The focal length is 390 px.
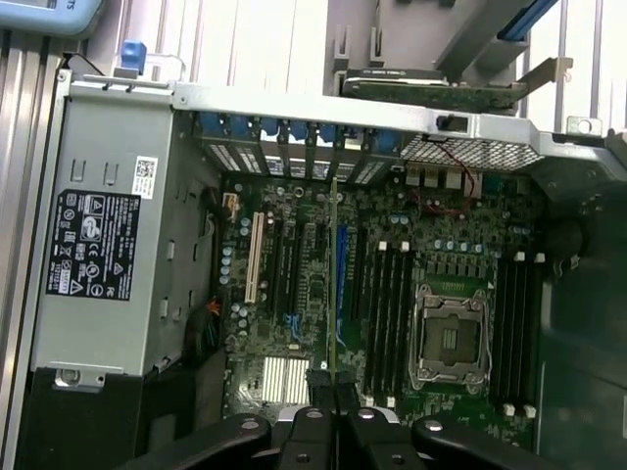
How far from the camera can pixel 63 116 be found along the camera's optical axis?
23.3 centimetres

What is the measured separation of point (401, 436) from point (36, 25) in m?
0.48

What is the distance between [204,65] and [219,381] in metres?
0.32

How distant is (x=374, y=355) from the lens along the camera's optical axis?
14.70 inches

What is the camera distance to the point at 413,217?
1.265 ft

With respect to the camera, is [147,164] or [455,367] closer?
[147,164]

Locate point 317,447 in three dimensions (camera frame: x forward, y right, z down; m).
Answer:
(0.089, 0.001, 0.048)

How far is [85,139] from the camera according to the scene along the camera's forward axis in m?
0.23

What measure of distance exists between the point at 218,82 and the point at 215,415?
0.33m

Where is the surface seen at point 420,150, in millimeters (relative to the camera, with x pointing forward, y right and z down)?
(321, 90, -74)

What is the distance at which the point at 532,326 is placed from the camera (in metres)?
0.38

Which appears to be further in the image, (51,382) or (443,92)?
(443,92)

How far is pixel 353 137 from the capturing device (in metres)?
0.28

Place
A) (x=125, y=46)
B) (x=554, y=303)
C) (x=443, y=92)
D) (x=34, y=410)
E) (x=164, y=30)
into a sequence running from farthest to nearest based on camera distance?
(x=164, y=30), (x=554, y=303), (x=443, y=92), (x=125, y=46), (x=34, y=410)

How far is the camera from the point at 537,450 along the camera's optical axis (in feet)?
1.21

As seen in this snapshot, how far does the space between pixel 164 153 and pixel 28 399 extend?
16.5 cm

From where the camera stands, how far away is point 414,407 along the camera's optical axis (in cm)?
37.3

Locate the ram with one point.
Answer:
(333, 265)
